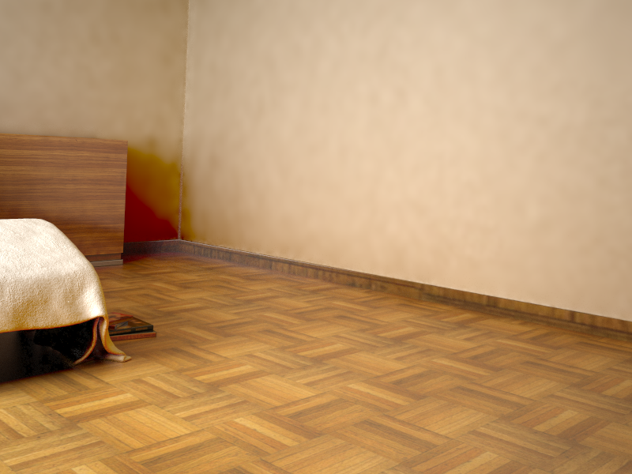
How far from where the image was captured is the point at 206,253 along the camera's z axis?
5.67 meters

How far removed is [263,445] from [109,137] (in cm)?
387

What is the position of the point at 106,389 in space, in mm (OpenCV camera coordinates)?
(-707, 510, 2422)

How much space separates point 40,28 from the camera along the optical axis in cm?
485

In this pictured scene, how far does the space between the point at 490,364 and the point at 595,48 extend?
65.9 inches

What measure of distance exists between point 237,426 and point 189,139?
13.0ft

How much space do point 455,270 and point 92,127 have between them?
2946mm

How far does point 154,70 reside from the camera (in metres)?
5.56

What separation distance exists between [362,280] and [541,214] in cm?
130

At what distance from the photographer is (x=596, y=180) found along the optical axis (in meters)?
3.46

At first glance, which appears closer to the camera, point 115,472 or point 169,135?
point 115,472

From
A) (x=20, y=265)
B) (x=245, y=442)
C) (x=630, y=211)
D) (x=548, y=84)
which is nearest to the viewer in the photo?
(x=245, y=442)

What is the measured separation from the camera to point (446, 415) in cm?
232

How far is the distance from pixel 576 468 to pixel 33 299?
1785mm

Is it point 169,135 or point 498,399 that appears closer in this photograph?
point 498,399

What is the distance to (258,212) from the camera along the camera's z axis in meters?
5.21

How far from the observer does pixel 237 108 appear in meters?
5.34

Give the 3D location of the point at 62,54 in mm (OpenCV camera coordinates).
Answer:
(-1864, -1339, 4994)

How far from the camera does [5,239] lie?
8.56 ft

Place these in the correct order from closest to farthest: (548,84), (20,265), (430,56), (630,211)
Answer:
(20,265) → (630,211) → (548,84) → (430,56)

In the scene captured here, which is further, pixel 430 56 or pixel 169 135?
pixel 169 135

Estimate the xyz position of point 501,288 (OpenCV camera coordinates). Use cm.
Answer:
(101, 28, 386)

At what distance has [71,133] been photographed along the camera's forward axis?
5.12 meters
